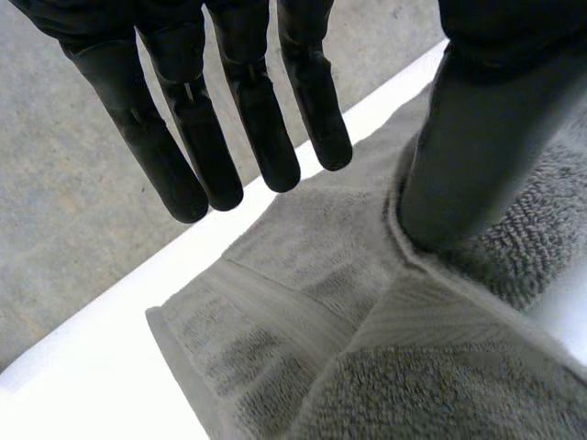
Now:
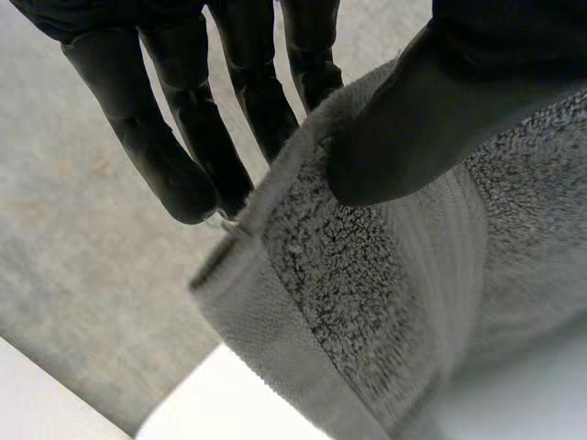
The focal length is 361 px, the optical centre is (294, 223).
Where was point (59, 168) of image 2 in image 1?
out of view
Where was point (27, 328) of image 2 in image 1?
out of view
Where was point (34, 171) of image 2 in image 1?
out of view
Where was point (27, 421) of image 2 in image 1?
out of view
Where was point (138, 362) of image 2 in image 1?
[10, 290]
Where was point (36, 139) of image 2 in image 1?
out of view
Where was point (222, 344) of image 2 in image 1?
[123, 280]
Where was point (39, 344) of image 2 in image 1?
out of view
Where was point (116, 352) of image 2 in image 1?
out of view
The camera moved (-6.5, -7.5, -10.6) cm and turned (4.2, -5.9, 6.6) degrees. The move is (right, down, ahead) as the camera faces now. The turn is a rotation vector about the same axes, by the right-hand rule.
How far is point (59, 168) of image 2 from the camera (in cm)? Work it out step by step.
Same point in image 1: out of view, so can't triangulate
Depth ≈ 62.5 cm
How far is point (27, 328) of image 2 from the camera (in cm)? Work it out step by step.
Same point in image 1: out of view, so can't triangulate
Depth ≈ 62.1 cm
